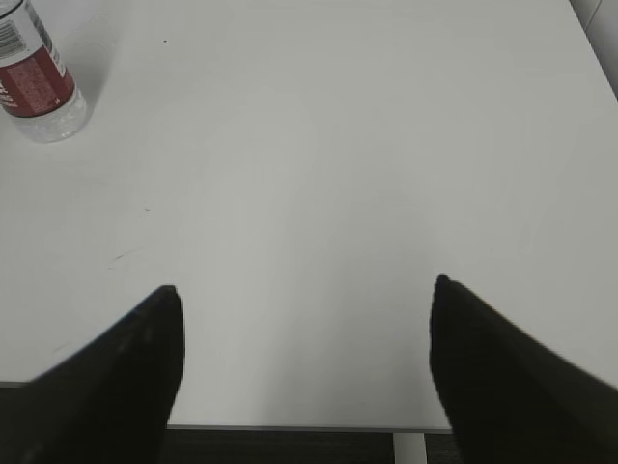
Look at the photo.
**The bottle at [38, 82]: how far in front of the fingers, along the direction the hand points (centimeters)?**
29.8 centimeters.

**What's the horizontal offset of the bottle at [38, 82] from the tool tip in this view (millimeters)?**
209 millimeters to the left.

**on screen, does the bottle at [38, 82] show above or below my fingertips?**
Above.

